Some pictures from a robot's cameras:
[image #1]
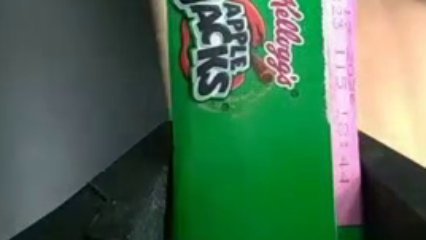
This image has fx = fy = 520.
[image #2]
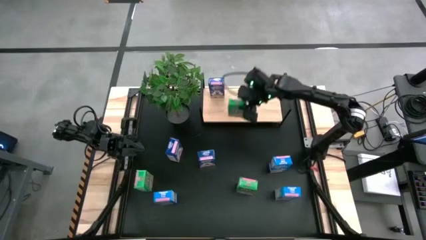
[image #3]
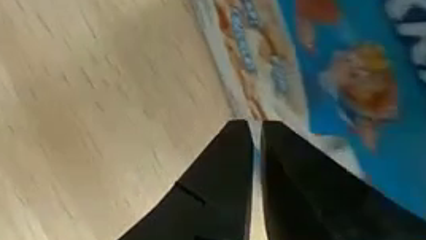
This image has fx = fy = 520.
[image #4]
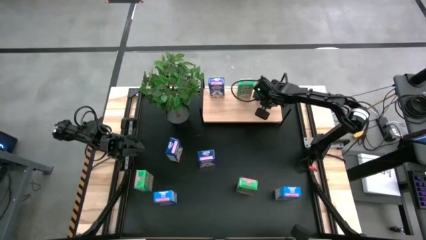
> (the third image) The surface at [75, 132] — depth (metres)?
The depth is 0.137 m.
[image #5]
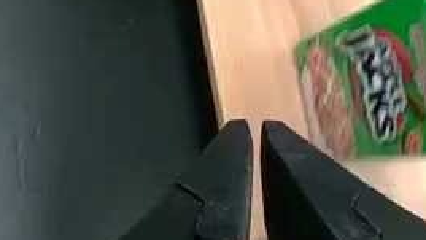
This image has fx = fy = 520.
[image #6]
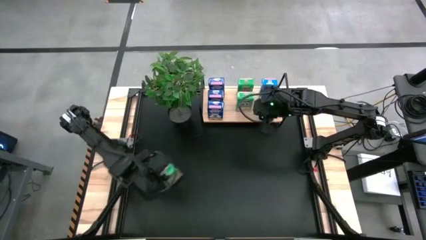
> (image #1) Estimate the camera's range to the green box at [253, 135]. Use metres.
Approximately 0.083 m.
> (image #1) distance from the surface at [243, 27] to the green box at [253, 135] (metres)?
Roughly 0.017 m.
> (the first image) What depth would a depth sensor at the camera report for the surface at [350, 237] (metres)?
0.083 m or so.
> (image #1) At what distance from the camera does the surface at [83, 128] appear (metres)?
The depth is 0.291 m.
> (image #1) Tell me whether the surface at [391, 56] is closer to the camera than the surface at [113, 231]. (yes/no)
no
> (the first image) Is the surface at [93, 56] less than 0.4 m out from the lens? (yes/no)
yes
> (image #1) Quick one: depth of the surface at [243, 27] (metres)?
0.083 m or so.
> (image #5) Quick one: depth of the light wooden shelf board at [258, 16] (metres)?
Close to 0.318 m.
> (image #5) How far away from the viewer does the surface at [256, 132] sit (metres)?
Estimated at 0.307 m.
